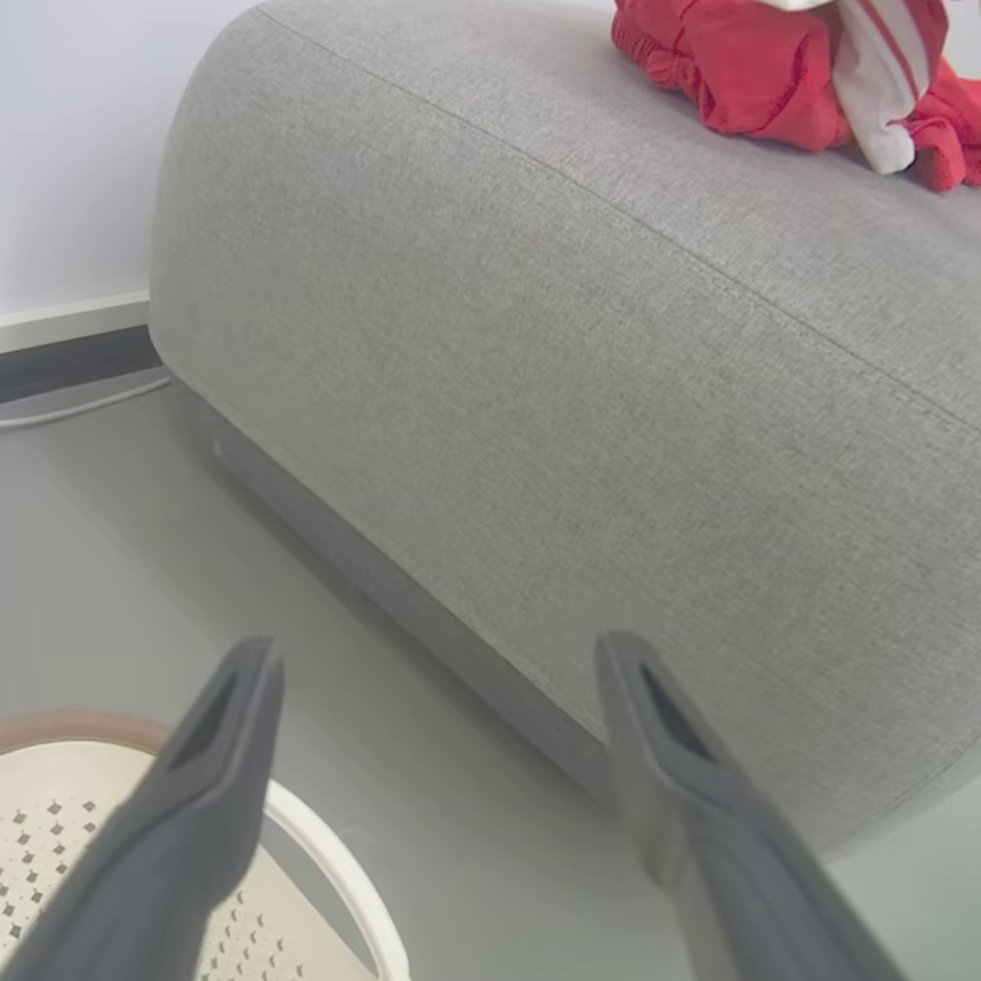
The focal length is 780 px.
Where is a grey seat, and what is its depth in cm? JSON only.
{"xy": [640, 376], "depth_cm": 32.1}
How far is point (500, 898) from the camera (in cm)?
45.2
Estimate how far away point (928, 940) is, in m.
0.518
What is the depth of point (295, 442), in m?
0.462
